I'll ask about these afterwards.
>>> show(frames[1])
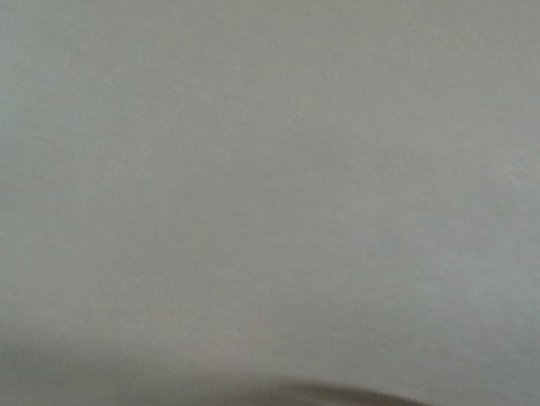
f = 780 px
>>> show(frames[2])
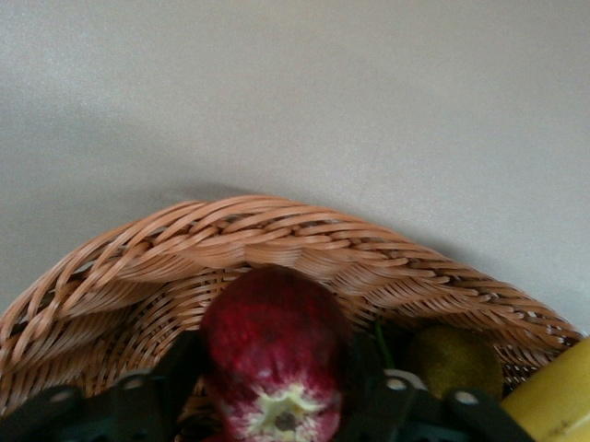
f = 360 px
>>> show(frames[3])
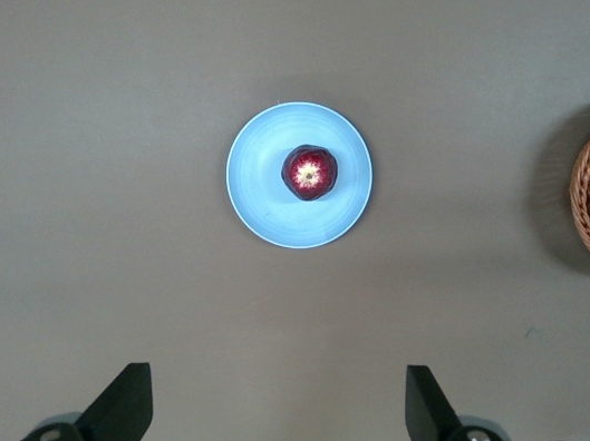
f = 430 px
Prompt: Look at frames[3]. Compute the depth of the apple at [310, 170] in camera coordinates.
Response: roughly 52.9 cm

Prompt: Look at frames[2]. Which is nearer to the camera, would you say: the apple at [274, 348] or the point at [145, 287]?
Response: the apple at [274, 348]

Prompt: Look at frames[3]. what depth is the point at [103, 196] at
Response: roughly 63.5 cm

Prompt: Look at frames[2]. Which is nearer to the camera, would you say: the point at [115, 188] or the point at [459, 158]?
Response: the point at [115, 188]

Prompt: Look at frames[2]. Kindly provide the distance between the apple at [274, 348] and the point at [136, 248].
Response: roughly 6.2 cm

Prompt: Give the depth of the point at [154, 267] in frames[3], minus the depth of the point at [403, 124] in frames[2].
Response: 44.0 cm

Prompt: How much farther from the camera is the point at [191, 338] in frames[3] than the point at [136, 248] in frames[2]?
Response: 53.4 cm

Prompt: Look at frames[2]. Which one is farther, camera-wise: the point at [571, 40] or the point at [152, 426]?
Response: the point at [571, 40]

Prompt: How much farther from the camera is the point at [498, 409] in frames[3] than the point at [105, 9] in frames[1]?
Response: 37.3 cm

